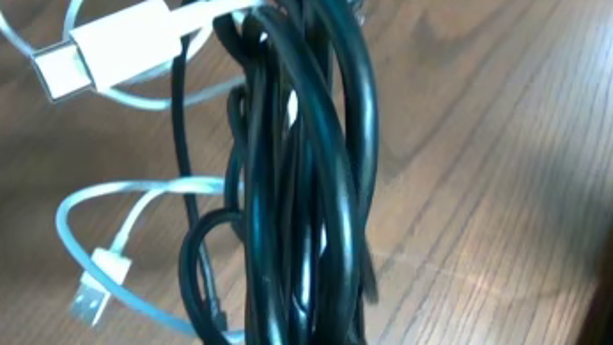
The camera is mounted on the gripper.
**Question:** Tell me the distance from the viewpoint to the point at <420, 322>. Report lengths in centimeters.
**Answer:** 34.5

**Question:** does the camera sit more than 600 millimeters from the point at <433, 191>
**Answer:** nope

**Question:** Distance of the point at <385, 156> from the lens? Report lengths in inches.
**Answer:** 14.7

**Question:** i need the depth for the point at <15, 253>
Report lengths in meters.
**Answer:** 0.302

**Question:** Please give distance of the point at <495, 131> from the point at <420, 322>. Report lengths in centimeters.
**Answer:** 14.5

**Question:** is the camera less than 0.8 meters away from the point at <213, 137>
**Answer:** yep

